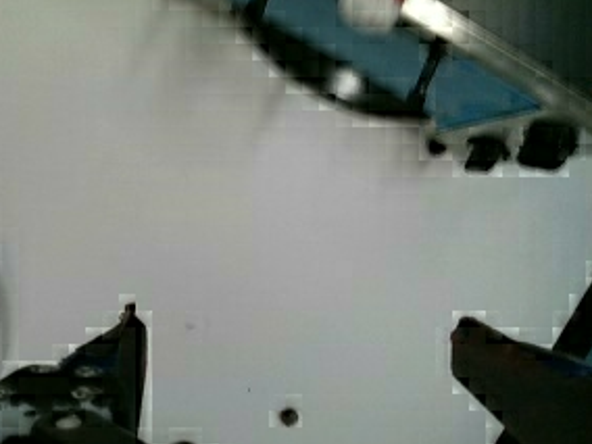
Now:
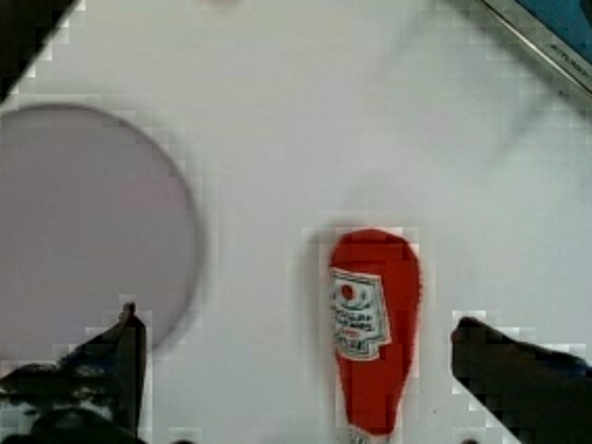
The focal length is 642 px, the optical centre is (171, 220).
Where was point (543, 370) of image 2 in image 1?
on the gripper
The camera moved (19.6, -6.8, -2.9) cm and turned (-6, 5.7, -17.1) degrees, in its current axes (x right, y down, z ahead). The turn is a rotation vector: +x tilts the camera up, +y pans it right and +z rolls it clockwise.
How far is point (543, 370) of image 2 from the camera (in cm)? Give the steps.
Match in image 1: it moves with the camera, so can't triangulate
Estimated depth: about 13.2 cm
